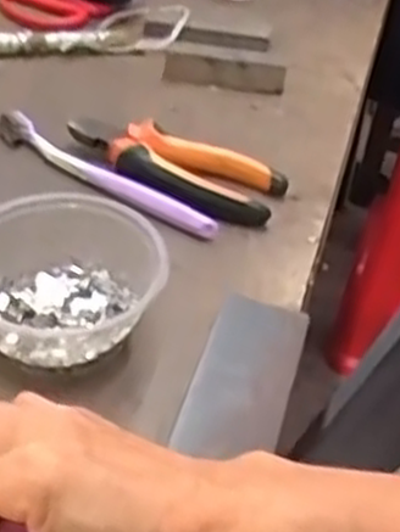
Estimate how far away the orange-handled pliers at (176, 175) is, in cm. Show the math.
Edge pixels: (68, 131), (283, 192)
Actual span parallel to the image plane ~ 14.9 cm
Span in the image = sqrt((283 - 68)**2 + (192 - 131)**2) = 223 px
Focal length ~ 890 px
Depth = focal length * actual span / span in the image = 890 * 14.9 / 223 = 59.5 cm
